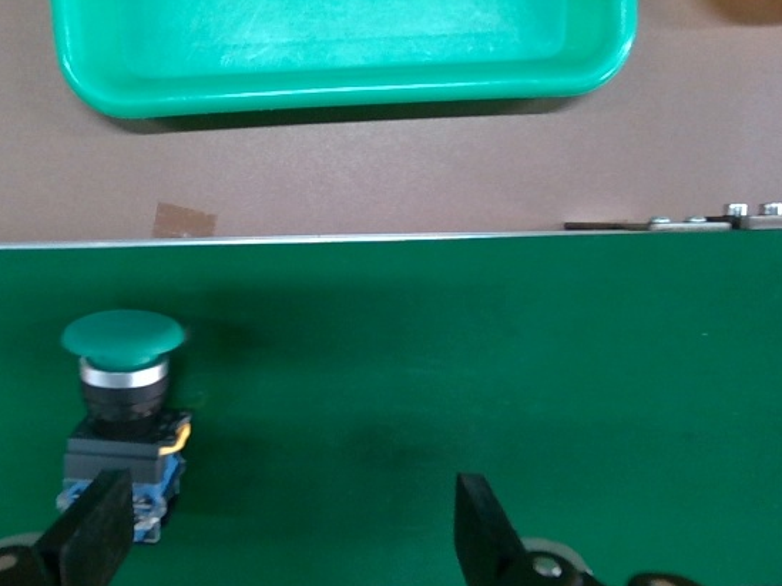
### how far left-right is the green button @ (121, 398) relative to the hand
left: 60 millimetres

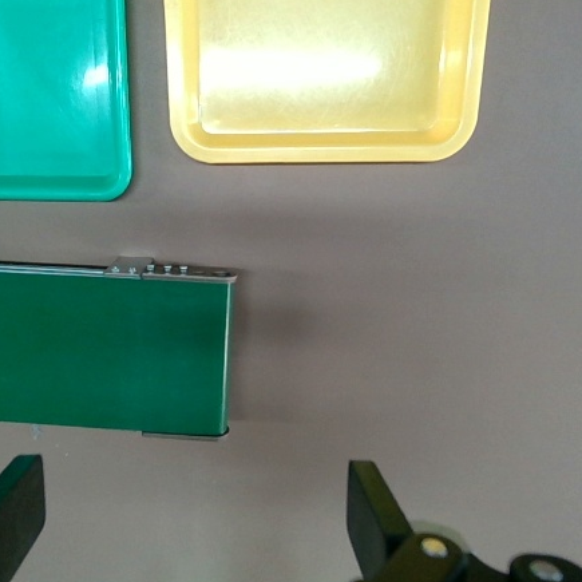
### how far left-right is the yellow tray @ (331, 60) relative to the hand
right: 99 millimetres

